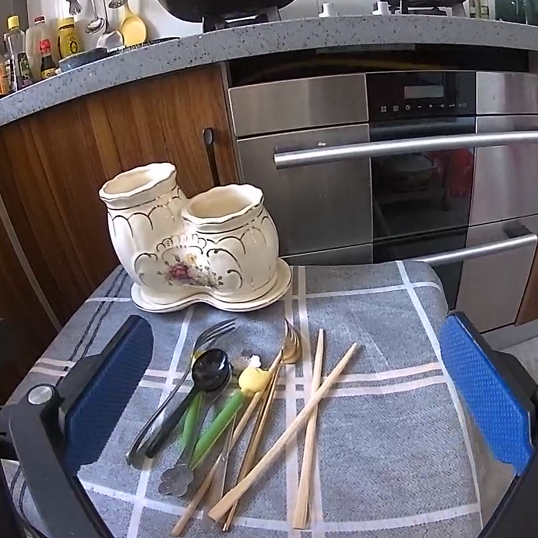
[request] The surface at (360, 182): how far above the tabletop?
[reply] Around 3 cm
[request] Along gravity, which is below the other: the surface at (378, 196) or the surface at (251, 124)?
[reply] The surface at (378, 196)
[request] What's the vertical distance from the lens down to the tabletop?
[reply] Around 25 cm
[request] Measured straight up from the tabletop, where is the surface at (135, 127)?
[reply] Around 18 cm
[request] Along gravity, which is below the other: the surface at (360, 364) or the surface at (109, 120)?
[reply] The surface at (360, 364)
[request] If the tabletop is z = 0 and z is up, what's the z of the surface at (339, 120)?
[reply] Around 14 cm
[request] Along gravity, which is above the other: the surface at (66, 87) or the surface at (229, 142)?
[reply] The surface at (66, 87)
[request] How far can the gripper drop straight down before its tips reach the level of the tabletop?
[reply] Around 16 cm
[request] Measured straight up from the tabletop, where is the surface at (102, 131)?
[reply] Around 19 cm
